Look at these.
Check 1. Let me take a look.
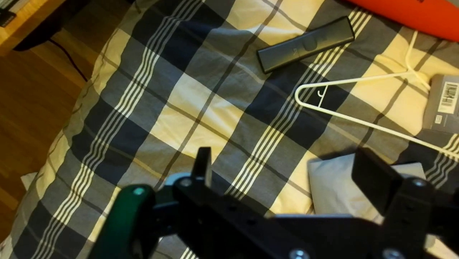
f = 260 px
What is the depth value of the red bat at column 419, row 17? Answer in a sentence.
I'd estimate 48.7 centimeters.
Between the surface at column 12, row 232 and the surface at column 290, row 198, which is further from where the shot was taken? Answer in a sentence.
The surface at column 12, row 232 is the more distant one.
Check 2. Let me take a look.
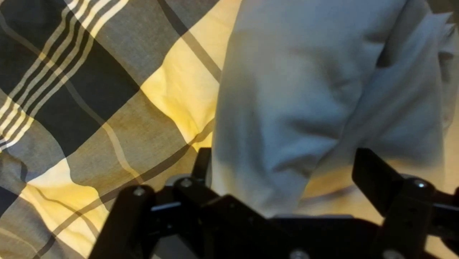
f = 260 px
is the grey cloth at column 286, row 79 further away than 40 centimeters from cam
Nope.
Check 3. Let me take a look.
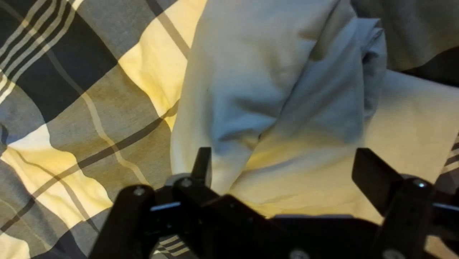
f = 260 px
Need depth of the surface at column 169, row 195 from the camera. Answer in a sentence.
I'd say 11.3 centimeters.
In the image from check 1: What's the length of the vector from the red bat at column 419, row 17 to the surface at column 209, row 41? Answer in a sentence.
It's about 40.0 centimeters.
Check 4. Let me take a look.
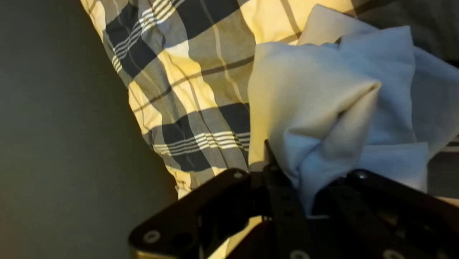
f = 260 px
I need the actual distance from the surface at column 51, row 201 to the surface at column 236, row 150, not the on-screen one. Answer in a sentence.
I'd say 68.6 centimeters.
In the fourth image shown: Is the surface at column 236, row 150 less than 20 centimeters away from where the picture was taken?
Nope.
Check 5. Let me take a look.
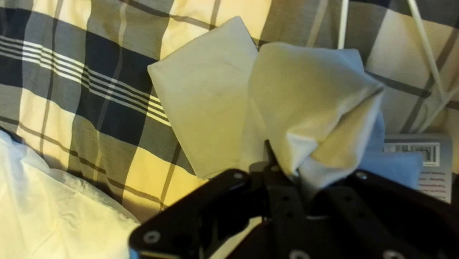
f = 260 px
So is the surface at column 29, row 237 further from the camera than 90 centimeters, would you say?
Nope.
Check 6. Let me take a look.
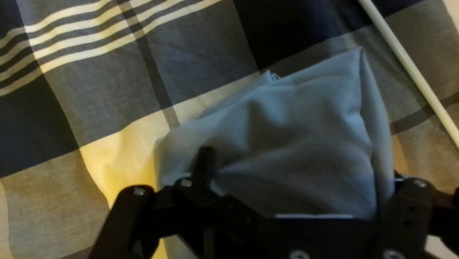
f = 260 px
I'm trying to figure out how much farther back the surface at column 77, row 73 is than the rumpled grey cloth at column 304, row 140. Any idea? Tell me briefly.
5.5 centimeters more distance.
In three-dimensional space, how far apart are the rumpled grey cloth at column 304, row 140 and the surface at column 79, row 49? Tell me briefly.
Roughly 18.2 centimeters.
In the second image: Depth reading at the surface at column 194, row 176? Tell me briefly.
Estimated at 12.5 centimeters.
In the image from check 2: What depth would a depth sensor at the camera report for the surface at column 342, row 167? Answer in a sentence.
The camera is 17.1 centimeters from the surface at column 342, row 167.
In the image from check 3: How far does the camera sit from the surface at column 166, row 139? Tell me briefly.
Looks like 30.9 centimeters.
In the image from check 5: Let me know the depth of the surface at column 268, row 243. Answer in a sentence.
The surface at column 268, row 243 sits about 8.3 centimeters away.
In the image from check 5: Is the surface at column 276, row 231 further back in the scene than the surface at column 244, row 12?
Nope.
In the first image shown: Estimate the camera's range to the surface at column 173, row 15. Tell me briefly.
56.6 centimeters, roughly.
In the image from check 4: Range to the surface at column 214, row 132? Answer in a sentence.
I'd estimate 61.4 centimeters.
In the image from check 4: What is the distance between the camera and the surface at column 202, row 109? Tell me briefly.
60.9 centimeters, roughly.
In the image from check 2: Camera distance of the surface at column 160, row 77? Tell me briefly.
About 25.3 centimeters from the camera.
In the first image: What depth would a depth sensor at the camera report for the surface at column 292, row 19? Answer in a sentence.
The surface at column 292, row 19 sits about 54.5 centimeters away.
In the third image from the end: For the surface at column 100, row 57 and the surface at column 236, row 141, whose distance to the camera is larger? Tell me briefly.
Farther: the surface at column 100, row 57
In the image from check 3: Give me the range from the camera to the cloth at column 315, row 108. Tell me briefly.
Roughly 18.8 centimeters.
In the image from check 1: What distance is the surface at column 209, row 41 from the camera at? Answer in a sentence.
The camera is 55.5 centimeters from the surface at column 209, row 41.
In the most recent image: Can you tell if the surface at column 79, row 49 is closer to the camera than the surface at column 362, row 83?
Nope.
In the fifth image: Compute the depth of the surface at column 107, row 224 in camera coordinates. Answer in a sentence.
The depth is 44.4 centimeters.
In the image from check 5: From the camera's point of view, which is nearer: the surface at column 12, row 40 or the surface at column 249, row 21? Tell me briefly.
Should be the surface at column 249, row 21.
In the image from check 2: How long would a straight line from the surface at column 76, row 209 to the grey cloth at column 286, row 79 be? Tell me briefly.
approx 36.1 centimeters
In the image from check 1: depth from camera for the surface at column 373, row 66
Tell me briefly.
Roughly 53.3 centimeters.
